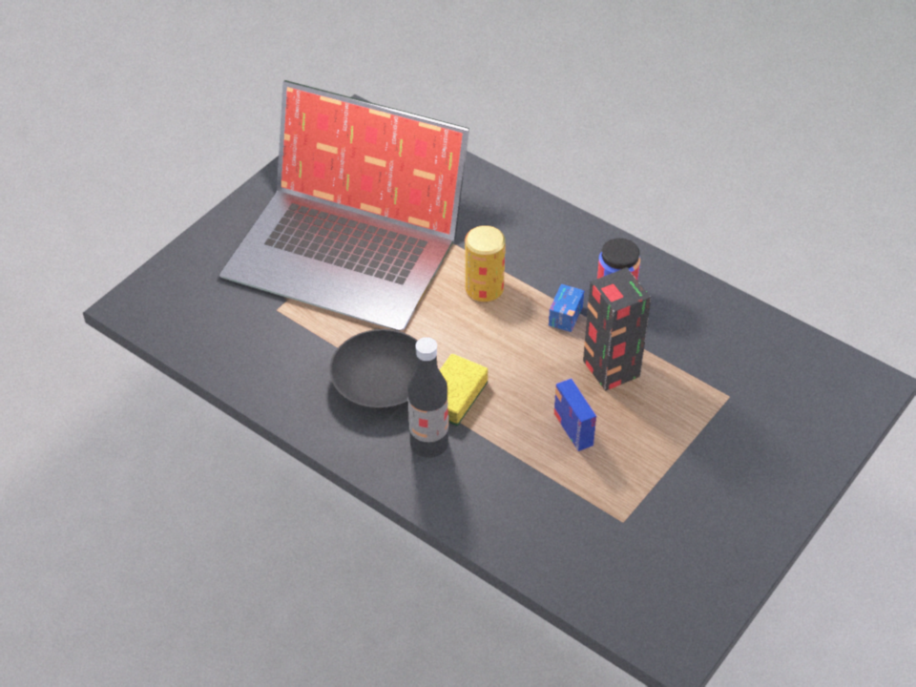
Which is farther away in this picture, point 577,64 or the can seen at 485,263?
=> point 577,64
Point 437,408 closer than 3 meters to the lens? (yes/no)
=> yes
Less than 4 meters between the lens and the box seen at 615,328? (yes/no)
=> yes
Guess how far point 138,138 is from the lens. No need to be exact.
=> roughly 3.9 meters
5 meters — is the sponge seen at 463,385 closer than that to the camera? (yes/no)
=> yes
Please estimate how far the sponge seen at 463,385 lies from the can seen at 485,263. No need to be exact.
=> roughly 0.2 meters
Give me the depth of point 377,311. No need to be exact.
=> roughly 2.5 meters
